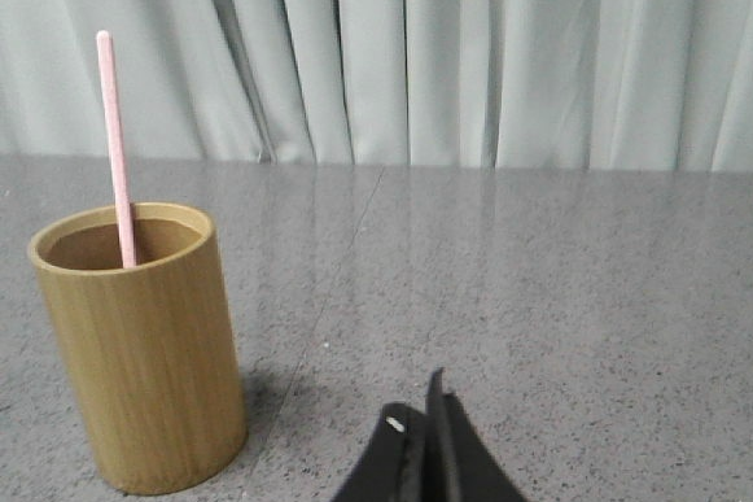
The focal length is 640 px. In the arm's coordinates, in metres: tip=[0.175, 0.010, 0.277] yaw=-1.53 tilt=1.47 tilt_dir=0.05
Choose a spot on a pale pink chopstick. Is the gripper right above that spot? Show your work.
Pale pink chopstick: pixel (114, 148)
Spot straight below the gripper: below the image
Gap right in the image: about -0.158 m
Gap up in the image: about 0.233 m
Image right, in the arm's axes = (cos(yaw), sin(yaw)) = (cos(-1.53), sin(-1.53)) = (0.041, -0.999)
Image up, in the arm's axes = (-sin(yaw), cos(yaw)) = (0.999, 0.041)
Move = gap right * image right + gap up * image up = -0.158 * (0.041, -0.999) + 0.233 * (0.999, 0.041) = (0.226, 0.167) m
Goal = tip + move = (0.175, 0.010) + (0.226, 0.167) = (0.401, 0.177) m
Length of the move = sqrt(0.226^2 + 0.167^2) = 0.281 m
Lined up (within 0.02 m)? 0.281 >= 0.02, so no
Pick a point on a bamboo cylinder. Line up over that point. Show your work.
Bamboo cylinder: pixel (144, 345)
Spot straight below the gripper: below the image
Gap right in the image: about -0.128 m
Gap up in the image: about 0.153 m
Image right, in the arm's axes = (cos(yaw), sin(yaw)) = (cos(-1.53), sin(-1.53)) = (0.041, -0.999)
Image up, in the arm's axes = (-sin(yaw), cos(yaw)) = (0.999, 0.041)
Move = gap right * image right + gap up * image up = -0.128 * (0.041, -0.999) + 0.153 * (0.999, 0.041) = (0.148, 0.134) m
Goal = tip + move = (0.175, 0.010) + (0.148, 0.134) = (0.323, 0.144) m
Length of the move = sqrt(0.148^2 + 0.134^2) = 0.200 m
Lined up before the move (within 0.02 m)? 0.200 >= 0.02, so no
